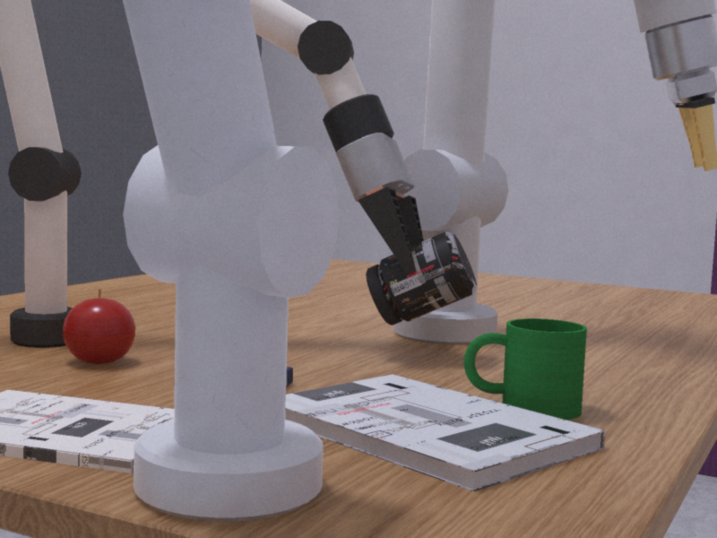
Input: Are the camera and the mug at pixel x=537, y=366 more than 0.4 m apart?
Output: yes
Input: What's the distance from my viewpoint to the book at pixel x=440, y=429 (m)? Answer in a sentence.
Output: That's 0.756 m.
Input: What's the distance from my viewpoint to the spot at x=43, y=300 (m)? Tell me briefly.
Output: Estimated at 1.075 m.
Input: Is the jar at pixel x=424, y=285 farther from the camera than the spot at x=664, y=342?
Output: no
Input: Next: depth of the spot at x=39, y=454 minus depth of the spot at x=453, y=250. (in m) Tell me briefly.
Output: Estimated -0.336 m.
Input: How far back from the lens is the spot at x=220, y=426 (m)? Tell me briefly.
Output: 0.611 m.
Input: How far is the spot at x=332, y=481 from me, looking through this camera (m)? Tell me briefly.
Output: About 0.676 m.
